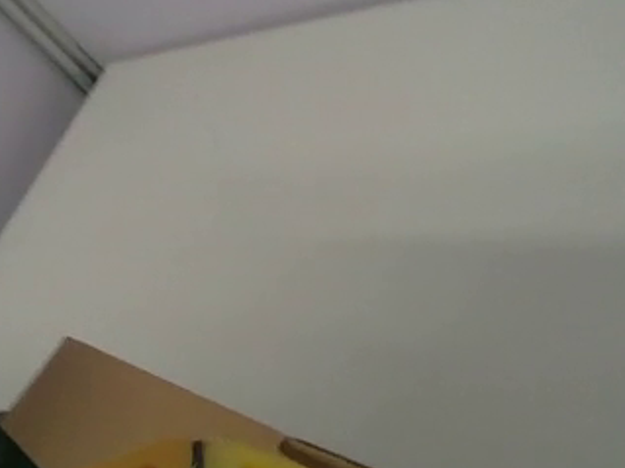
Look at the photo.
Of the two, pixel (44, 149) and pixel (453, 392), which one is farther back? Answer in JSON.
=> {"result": "pixel (44, 149)"}
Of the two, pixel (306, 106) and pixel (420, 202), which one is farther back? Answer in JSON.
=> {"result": "pixel (306, 106)"}
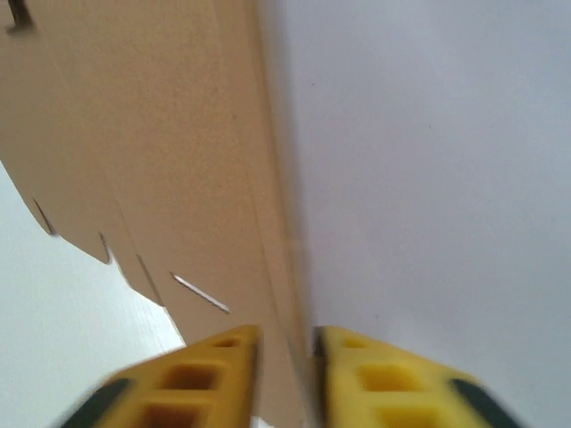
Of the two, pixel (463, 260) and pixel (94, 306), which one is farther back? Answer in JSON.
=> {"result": "pixel (94, 306)"}
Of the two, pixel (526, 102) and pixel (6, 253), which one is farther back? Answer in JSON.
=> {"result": "pixel (6, 253)"}
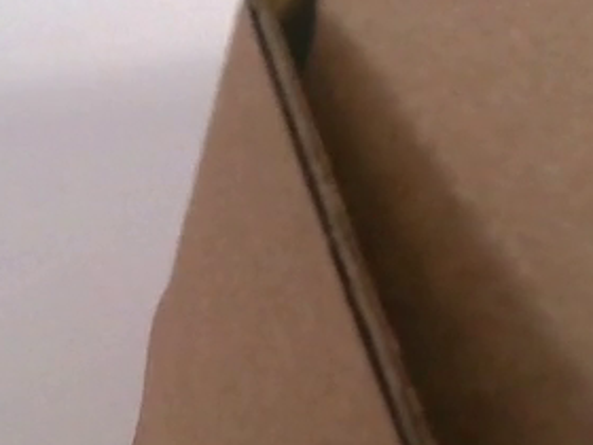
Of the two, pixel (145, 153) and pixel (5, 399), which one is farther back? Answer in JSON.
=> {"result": "pixel (145, 153)"}
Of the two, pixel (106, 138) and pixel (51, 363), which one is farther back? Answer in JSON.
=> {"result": "pixel (106, 138)"}
